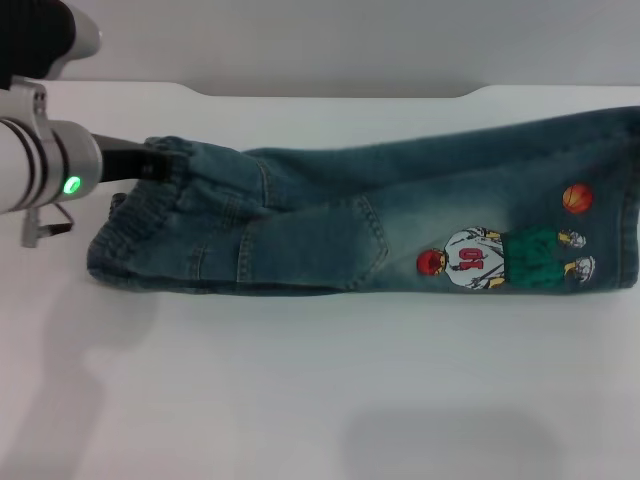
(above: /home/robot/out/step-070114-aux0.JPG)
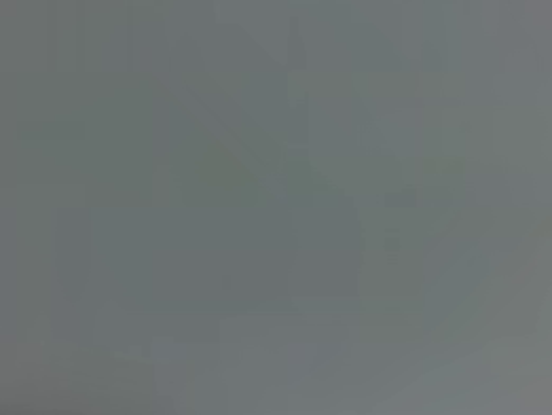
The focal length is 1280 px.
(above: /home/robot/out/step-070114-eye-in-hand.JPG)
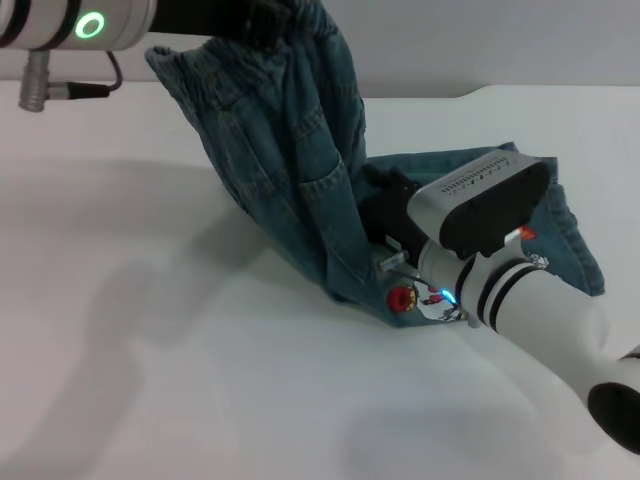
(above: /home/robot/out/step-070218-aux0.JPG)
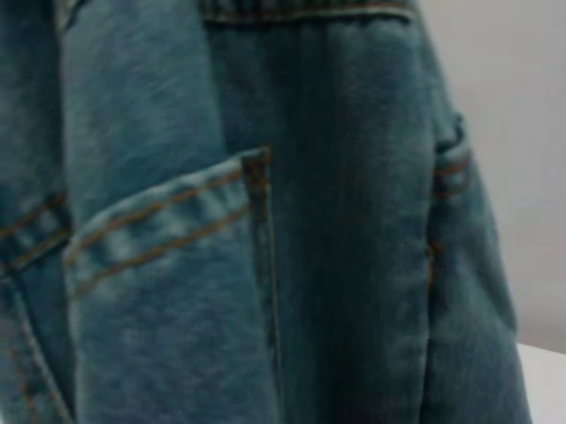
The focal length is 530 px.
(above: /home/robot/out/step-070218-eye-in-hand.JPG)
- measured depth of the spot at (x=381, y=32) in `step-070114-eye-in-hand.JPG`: 32.2 cm
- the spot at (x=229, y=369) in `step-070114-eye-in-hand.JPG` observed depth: 40.2 cm
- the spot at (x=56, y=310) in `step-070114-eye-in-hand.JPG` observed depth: 40.1 cm
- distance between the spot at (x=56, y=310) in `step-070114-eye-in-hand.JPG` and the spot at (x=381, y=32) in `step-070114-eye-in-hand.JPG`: 14.5 cm
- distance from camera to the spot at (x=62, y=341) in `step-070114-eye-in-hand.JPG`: 40.9 cm
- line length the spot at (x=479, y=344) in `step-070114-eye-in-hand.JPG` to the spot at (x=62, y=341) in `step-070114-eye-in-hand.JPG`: 13.2 cm
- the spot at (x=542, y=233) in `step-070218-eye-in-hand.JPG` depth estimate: 32.0 cm
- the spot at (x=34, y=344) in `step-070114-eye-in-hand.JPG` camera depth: 41.2 cm
